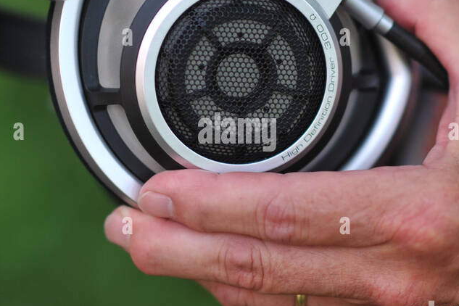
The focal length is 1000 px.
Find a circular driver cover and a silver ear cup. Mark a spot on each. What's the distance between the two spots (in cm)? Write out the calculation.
Circular driver cover: at (240, 76), depth ≈ 31.0 cm
Silver ear cup: at (138, 6), depth ≈ 31.3 cm
Difference in the image plane ≈ 3.9 cm
Depth difference = 31.3 - 31.0 = 0.3 cm
Total distance = √(difference in the image plane² + depth difference²) = √(3.9² + 0.3²) = 3.9 cm
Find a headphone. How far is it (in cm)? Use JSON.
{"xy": [133, 12], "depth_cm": 31.4}
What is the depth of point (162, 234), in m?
0.334
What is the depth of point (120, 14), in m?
0.315
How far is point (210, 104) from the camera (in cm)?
31.1
